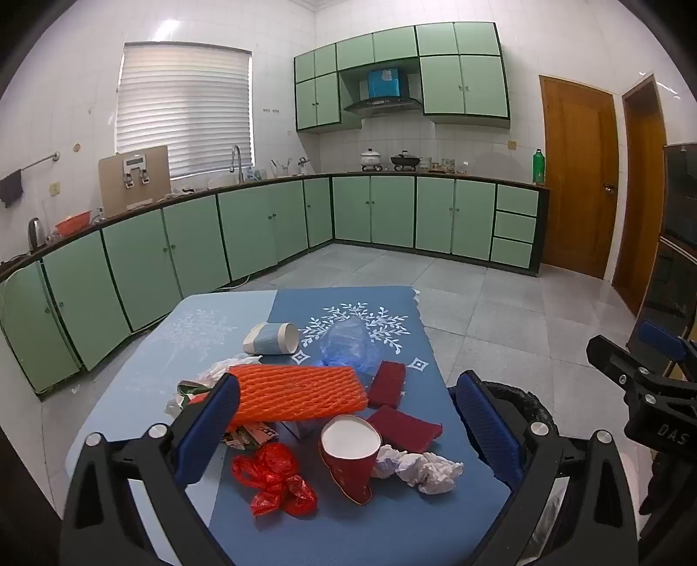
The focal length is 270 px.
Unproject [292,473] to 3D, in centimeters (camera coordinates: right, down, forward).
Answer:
(-5.3, 16.7, 20.8)

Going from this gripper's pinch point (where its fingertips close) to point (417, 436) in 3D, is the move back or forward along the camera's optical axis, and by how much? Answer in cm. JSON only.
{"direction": "forward", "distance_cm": 11.6}

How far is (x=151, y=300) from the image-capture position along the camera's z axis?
4.448 ft

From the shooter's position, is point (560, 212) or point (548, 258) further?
point (548, 258)

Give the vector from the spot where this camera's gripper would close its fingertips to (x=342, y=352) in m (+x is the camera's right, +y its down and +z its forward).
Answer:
(-0.008, 0.040, 0.225)

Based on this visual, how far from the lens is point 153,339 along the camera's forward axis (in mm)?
453

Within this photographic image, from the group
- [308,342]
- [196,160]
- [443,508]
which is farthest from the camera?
[196,160]

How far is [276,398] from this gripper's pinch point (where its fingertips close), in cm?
11.7

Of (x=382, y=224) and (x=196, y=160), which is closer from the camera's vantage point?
(x=196, y=160)

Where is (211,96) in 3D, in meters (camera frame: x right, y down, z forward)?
(-1.248, -1.822, 1.677)

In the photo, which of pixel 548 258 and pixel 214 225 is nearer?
pixel 214 225

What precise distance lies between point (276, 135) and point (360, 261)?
169.0 centimetres

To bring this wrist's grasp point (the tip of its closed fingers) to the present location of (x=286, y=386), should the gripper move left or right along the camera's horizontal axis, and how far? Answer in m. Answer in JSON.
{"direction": "left", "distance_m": 0.056}

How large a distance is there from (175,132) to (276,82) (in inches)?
53.27

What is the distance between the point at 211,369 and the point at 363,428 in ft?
0.812

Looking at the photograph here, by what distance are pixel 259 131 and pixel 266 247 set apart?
1.326 meters

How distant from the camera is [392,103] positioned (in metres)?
1.989

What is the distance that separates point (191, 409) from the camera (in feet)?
0.246

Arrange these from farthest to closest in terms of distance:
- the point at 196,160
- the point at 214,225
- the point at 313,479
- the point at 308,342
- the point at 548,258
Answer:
1. the point at 548,258
2. the point at 196,160
3. the point at 214,225
4. the point at 308,342
5. the point at 313,479

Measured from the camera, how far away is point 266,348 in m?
0.401

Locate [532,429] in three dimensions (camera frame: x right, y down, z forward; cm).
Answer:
(5.7, 4.1, 6.1)

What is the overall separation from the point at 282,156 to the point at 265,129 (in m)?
0.381

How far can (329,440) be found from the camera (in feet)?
0.644

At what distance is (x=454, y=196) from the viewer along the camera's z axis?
201.8cm

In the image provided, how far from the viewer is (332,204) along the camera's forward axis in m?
2.707

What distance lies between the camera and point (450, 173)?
6.710ft

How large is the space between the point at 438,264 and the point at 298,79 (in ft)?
8.634
